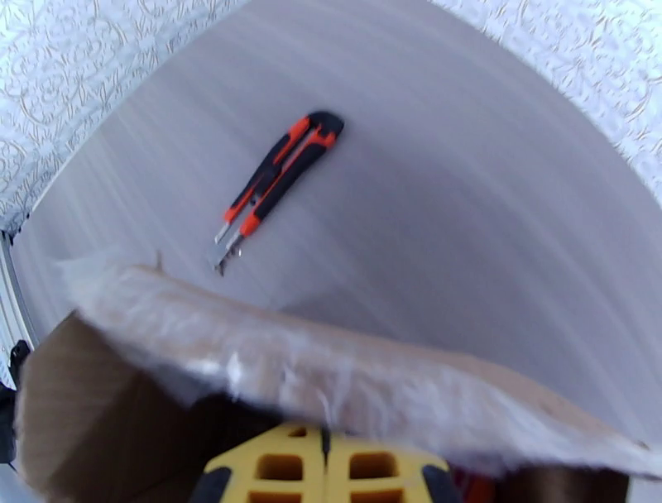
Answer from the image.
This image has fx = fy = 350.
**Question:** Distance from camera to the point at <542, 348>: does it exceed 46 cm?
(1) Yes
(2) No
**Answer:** 2

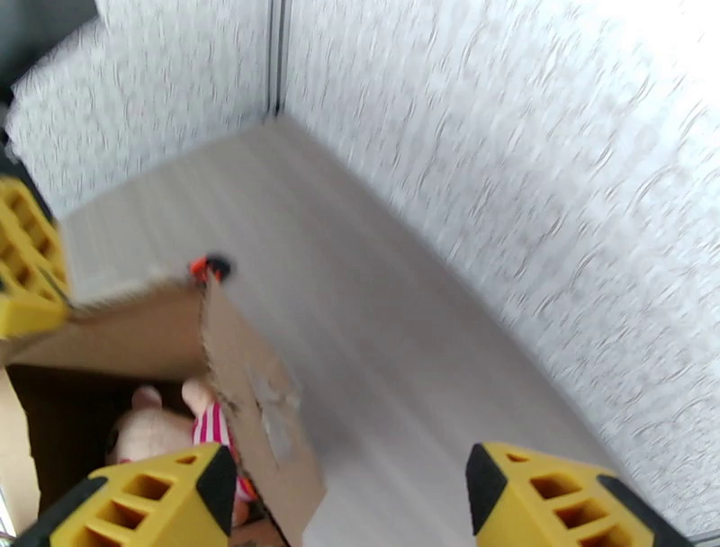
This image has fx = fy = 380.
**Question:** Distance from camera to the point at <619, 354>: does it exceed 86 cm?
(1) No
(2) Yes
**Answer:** 1

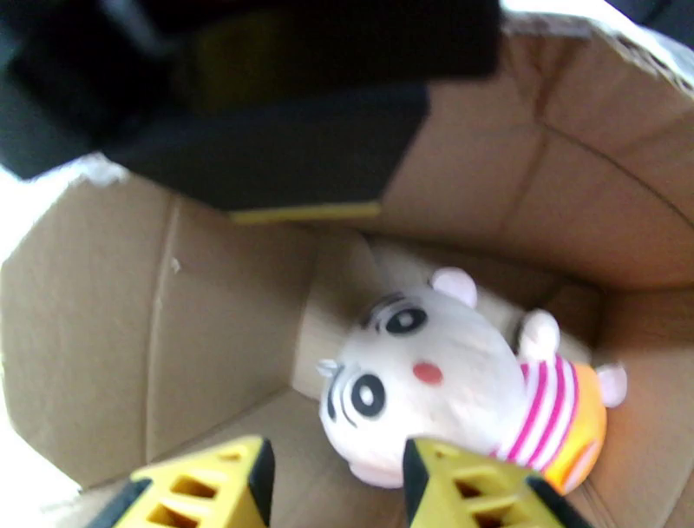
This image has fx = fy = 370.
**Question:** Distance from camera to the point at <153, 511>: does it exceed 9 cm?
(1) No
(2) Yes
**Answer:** 1

